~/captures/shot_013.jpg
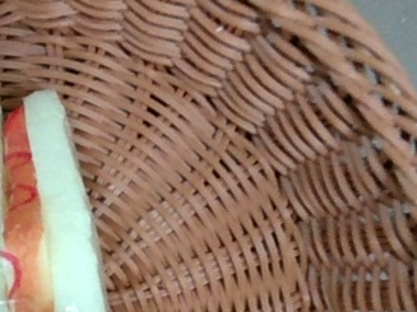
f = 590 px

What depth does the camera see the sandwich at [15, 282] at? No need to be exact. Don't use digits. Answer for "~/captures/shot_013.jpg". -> fourteen centimetres
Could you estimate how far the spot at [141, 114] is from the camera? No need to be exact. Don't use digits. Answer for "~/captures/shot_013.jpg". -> twenty centimetres
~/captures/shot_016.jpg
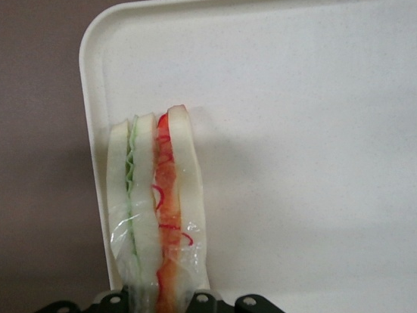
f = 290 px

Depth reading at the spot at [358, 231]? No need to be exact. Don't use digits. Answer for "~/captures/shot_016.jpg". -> twenty centimetres
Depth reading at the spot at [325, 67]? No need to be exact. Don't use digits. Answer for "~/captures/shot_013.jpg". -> seventeen centimetres
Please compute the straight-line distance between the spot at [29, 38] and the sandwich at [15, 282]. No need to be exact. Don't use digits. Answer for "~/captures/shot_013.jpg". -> nine centimetres
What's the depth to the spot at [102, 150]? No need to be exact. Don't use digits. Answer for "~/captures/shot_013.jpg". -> twenty centimetres
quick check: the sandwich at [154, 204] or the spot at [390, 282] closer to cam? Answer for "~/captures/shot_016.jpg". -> the sandwich at [154, 204]
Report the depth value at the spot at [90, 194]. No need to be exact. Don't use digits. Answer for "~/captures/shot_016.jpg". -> twenty-one centimetres
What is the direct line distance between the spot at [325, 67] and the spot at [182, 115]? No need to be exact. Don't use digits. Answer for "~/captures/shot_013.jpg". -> five centimetres
